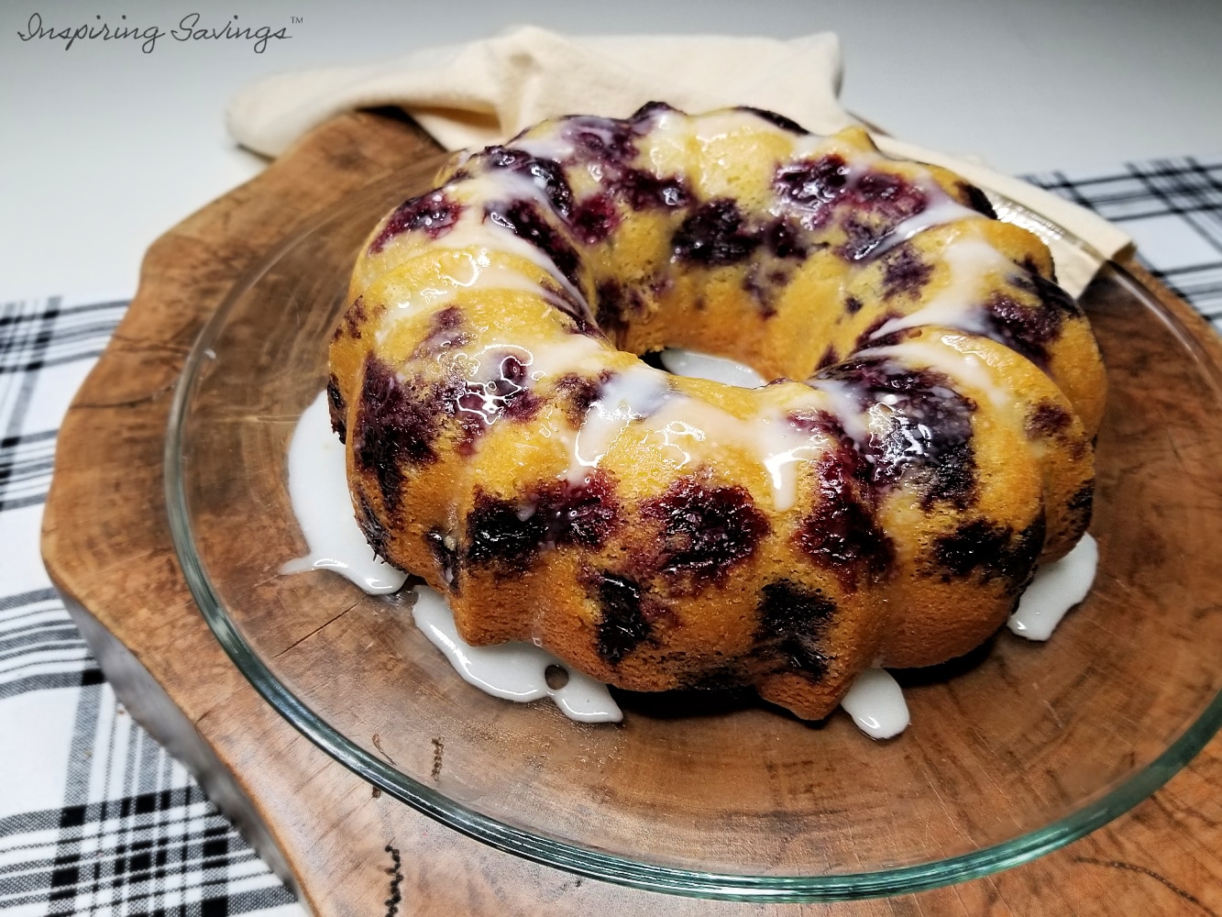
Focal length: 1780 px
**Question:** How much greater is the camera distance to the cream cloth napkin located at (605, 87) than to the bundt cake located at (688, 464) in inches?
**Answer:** Looks like 10.0 inches.

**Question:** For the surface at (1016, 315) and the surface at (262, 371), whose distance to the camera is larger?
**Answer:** The surface at (262, 371) is further away.

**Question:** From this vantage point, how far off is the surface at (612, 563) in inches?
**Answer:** The camera is 20.6 inches from the surface at (612, 563).

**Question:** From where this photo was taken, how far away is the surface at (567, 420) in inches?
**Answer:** That's 20.9 inches.

